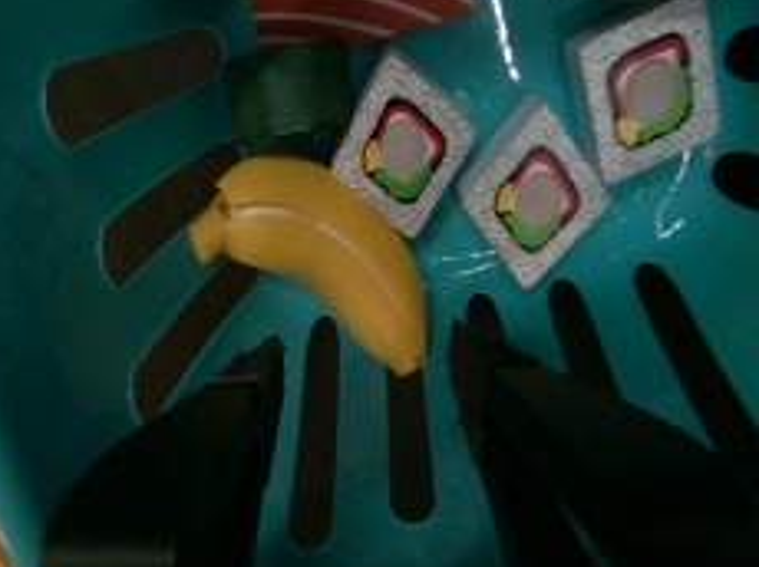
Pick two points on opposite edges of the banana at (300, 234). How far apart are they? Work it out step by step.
True span ≈ 8.2 cm
Opposite edges: (220, 188), (423, 305)
Apparent span = √((423 − 220)² + (305 − 188)²) = 234 px
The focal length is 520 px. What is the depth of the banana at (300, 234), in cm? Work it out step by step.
Depth = focal length × true span ÷ apparent span = 520 × 8.2 ÷ 234 = 18.2 cm
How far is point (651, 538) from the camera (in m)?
0.070
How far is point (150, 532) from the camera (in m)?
0.072
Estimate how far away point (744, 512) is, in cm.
7.1
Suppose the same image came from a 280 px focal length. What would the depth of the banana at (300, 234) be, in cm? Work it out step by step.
Depth = focal length × true span ÷ apparent span = 280 × 8.2 ÷ 234 = 9.8 cm
